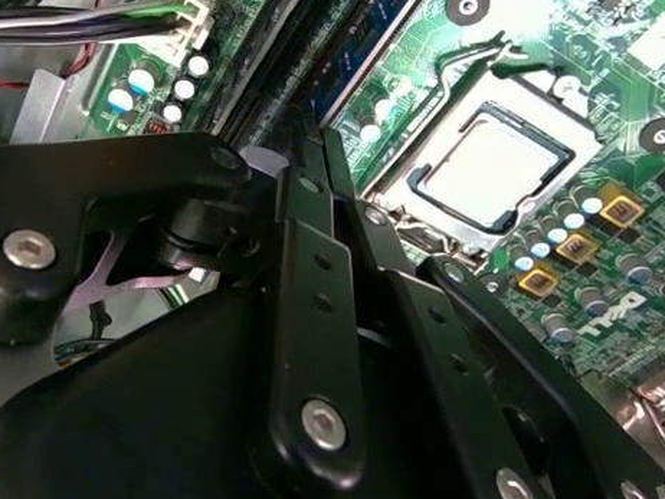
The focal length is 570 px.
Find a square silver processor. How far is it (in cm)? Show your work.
Pixel: (500, 147)
Edges: (434, 228), (552, 88)
Span in pixels = sqrt((552 - 434)^2 + (228 - 88)^2) = 183 px
Real span: about 5.6 cm
Depth = focal length * real span / span in pixels = 570 * 5.6 / 183 = 17.4 cm
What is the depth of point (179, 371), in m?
0.072
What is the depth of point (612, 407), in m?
0.231
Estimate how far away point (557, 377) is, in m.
0.102
